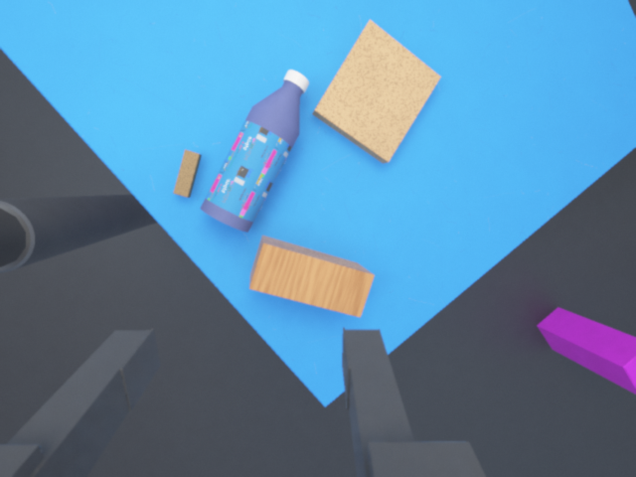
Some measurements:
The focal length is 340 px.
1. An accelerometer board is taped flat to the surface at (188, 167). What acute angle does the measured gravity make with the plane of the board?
90°
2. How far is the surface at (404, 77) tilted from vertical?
90°
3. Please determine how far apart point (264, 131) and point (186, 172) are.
119 millimeters
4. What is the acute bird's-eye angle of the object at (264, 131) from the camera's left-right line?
62°
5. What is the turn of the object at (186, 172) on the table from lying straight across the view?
73°
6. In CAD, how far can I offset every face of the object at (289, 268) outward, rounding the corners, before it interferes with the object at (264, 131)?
20 millimeters
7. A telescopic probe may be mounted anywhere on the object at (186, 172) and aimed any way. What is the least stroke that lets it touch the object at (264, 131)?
23 millimeters
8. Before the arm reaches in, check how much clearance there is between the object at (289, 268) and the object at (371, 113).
150 millimeters
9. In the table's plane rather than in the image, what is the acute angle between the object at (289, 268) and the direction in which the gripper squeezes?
18°
